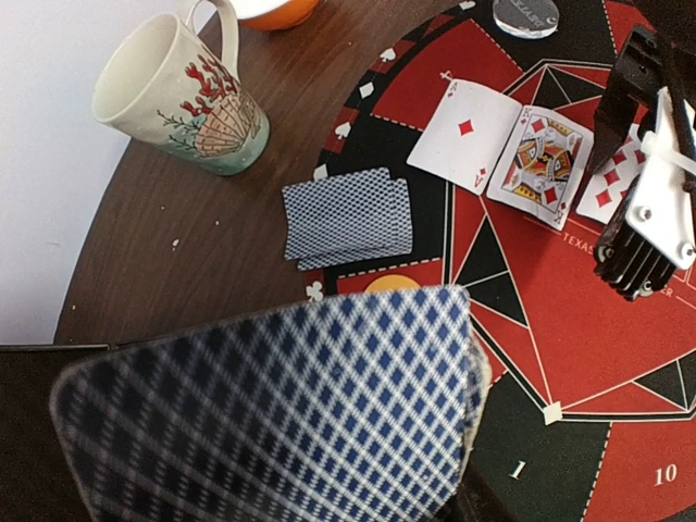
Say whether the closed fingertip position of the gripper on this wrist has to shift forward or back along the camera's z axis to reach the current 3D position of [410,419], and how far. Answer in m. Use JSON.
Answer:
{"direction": "back", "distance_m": 0.034}

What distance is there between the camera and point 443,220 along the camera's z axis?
24.9cm

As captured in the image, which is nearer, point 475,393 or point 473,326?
point 475,393

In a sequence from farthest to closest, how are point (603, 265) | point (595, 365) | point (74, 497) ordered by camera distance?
1. point (74, 497)
2. point (595, 365)
3. point (603, 265)

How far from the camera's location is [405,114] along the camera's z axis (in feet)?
0.89

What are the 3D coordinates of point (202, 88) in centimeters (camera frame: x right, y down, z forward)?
(-10.6, -12.5, 21.3)

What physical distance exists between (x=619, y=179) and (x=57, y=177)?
0.56m

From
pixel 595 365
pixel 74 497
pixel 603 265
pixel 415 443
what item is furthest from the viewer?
pixel 74 497

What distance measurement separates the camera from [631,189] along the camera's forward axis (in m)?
0.13

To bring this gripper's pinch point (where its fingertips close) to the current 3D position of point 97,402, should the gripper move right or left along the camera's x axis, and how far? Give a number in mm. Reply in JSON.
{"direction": "left", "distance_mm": 35}

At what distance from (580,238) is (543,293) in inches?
1.84

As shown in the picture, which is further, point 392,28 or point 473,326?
point 392,28

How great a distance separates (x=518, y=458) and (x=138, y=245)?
40.2 centimetres

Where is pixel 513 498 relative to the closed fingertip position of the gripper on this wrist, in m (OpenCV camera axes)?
(0.107, 0.105, 0.111)

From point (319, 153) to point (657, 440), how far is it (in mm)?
343

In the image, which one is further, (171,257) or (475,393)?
(171,257)

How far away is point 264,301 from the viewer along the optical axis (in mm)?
286

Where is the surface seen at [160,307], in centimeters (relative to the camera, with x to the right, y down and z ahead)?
(-19.5, 3.5, 32.3)

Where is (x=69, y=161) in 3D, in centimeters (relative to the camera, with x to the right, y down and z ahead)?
(-35.0, -13.3, 33.3)

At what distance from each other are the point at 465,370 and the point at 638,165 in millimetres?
244

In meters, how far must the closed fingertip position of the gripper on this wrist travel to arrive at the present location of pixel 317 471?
0.04

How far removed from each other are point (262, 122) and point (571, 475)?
0.37m

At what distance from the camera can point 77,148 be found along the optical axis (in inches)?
13.20

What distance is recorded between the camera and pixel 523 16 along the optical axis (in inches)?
9.52

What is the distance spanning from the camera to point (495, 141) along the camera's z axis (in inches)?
9.51

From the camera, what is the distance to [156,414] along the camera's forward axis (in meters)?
0.04

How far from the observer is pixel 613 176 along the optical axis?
8.06 inches
